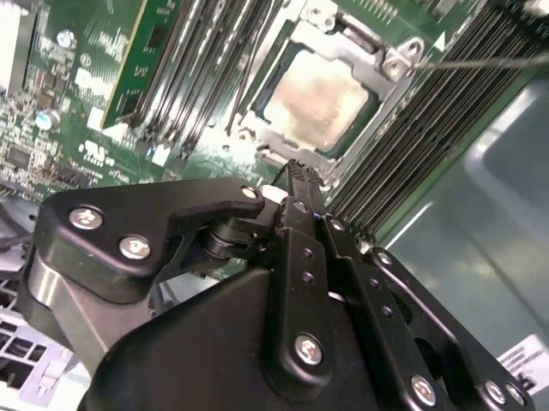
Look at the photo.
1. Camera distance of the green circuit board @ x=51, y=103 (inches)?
Approx. 7.0 inches.
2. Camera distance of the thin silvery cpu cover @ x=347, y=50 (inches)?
Approx. 6.4 inches.
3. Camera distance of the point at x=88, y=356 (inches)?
Approx. 2.5 inches.
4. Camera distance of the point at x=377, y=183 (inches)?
Approx. 8.0 inches.
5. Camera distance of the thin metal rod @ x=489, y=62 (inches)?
Approx. 6.6 inches.
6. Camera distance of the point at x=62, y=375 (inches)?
Approx. 6.8 inches.
